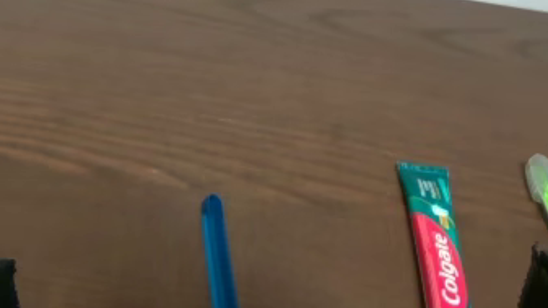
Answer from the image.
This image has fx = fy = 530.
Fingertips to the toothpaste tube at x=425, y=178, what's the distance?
About 0.268 m.
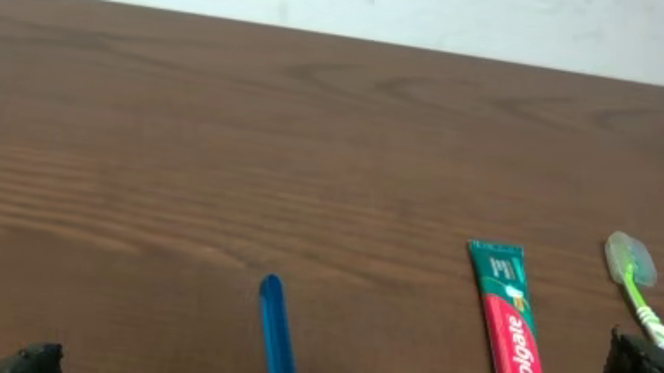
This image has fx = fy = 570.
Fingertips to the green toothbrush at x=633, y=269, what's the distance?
About 0.318 m.
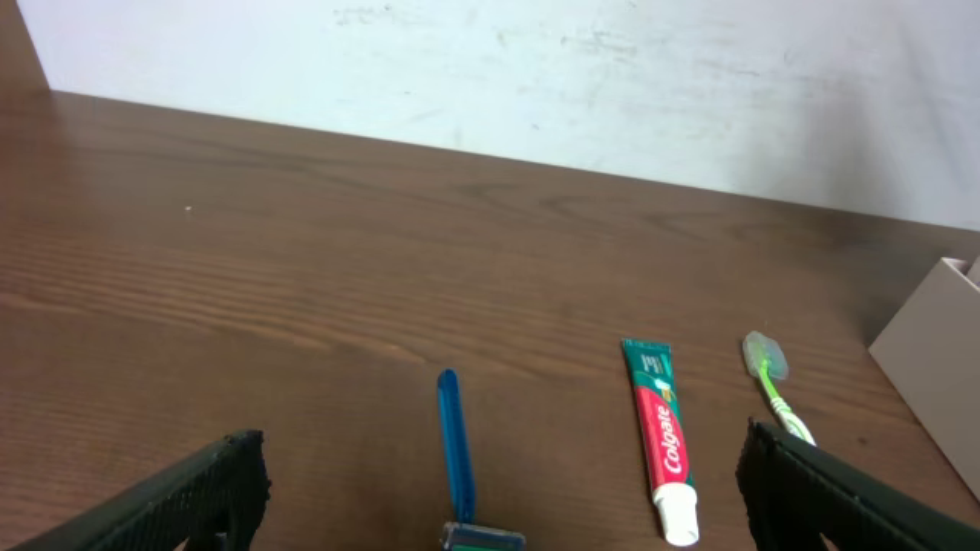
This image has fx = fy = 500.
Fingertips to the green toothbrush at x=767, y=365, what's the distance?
About 0.318 m.
